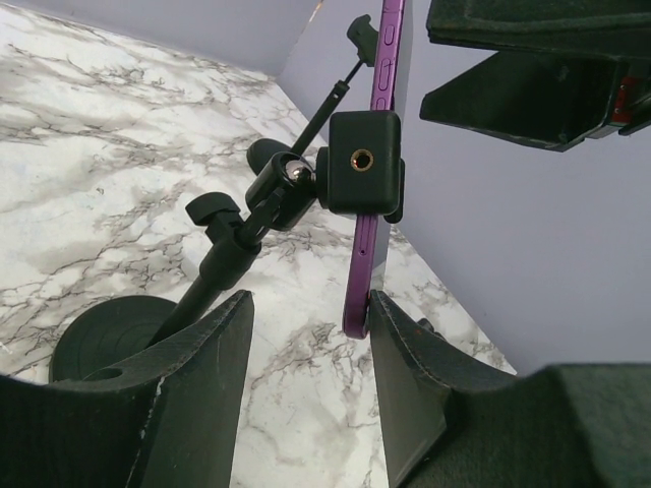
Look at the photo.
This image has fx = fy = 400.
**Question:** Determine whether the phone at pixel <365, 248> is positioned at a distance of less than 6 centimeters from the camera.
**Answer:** no

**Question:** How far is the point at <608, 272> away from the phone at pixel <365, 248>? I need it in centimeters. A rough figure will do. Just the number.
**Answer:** 57

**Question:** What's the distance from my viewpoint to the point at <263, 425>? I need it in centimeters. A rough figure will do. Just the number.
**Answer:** 31

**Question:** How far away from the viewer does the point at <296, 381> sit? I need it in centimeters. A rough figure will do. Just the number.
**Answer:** 36

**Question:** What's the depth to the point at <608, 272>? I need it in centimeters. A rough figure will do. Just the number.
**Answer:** 56

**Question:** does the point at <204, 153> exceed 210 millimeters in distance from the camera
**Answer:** yes

